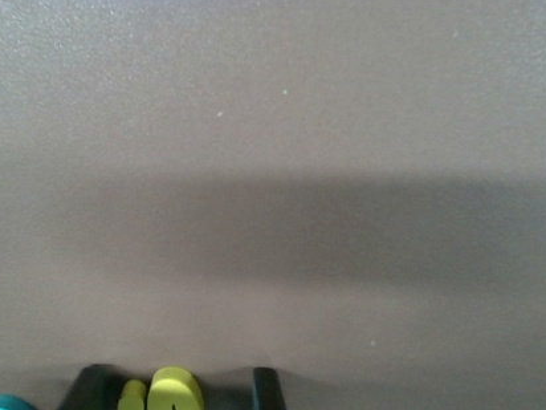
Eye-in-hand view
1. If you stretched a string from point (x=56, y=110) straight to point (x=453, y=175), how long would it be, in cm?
11.2 centimeters
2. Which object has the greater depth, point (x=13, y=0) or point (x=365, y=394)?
point (x=365, y=394)
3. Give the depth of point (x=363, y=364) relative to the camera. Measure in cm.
15.6 centimeters
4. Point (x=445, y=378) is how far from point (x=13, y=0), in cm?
16.4 centimeters
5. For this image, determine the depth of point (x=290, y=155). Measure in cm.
14.4 centimeters
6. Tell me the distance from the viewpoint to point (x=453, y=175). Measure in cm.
14.8 centimeters
